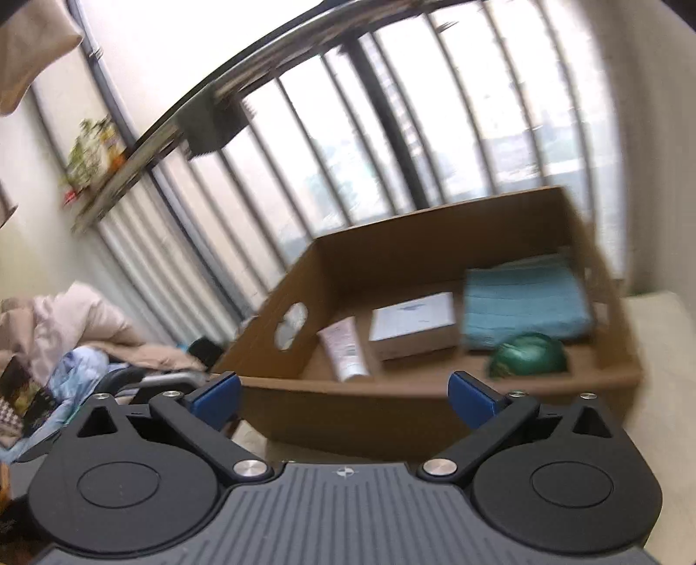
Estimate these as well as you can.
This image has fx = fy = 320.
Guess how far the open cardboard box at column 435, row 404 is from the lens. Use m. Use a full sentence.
The estimated depth of the open cardboard box at column 435, row 404 from the camera is 0.195 m.
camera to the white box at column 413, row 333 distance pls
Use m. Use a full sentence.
From where the picture was taken, the white box at column 413, row 333 is about 0.354 m away.
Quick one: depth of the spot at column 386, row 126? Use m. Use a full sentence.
The spot at column 386, row 126 appears at a camera distance of 0.669 m.
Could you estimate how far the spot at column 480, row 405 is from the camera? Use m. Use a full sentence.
In camera coordinates, the spot at column 480, row 405 has a depth of 0.093 m.
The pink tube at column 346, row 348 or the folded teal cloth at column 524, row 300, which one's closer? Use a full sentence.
Depth-wise, of the folded teal cloth at column 524, row 300 and the pink tube at column 346, row 348, the nearer is the folded teal cloth.
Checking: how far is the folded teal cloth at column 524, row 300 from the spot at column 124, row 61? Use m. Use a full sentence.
The distance separating the folded teal cloth at column 524, row 300 and the spot at column 124, row 61 is roughly 1.306 m.
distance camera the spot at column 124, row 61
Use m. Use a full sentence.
Seen from the camera, the spot at column 124, row 61 lies at a depth of 0.685 m.
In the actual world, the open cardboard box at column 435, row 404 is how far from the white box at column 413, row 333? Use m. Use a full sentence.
The direct distance between the open cardboard box at column 435, row 404 and the white box at column 413, row 333 works out to 0.163 m.
